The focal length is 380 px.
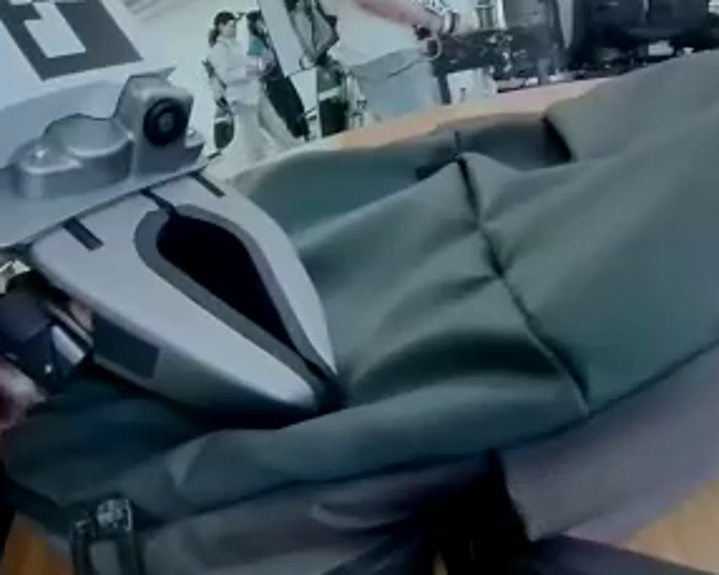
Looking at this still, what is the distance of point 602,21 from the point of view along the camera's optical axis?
230.3 cm

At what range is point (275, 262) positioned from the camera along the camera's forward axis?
15.1 cm

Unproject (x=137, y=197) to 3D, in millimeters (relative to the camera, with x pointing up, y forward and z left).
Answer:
(33, 135, 81)

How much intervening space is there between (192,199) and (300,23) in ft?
5.19

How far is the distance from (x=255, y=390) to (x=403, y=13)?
62.17 inches

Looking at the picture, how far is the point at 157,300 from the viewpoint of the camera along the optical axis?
0.11 meters

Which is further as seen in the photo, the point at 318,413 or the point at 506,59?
the point at 506,59

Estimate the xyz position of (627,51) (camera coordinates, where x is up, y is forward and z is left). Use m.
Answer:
(2.015, 2.375, -1.997)

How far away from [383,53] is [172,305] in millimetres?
1538

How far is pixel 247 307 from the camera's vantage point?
0.474 feet

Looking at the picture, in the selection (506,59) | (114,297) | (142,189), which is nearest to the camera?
(114,297)

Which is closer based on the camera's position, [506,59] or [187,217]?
[187,217]

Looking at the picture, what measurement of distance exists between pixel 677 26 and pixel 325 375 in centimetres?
357.2

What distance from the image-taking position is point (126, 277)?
0.11 metres

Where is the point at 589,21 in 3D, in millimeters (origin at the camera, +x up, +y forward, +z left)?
(2221, 2409, -1669)

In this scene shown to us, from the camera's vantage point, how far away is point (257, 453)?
9.9 centimetres

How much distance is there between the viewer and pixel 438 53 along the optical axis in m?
1.41

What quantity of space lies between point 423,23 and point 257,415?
1.63 metres

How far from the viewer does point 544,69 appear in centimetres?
145.3

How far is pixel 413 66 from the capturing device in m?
1.38

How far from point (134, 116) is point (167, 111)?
0.040 ft

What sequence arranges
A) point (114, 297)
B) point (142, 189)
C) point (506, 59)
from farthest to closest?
point (506, 59) > point (142, 189) > point (114, 297)
